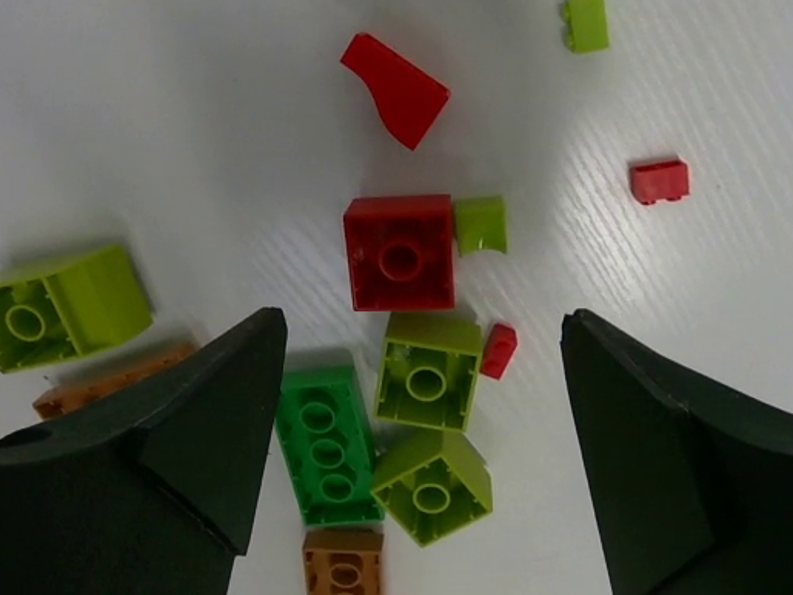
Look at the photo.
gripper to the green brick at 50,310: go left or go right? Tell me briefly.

From what I can see, left.

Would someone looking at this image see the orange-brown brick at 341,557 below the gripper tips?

Yes.

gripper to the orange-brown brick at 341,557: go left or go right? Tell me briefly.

Pretty sure it's left.

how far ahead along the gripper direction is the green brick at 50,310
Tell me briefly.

1.2 inches in the pointing direction.

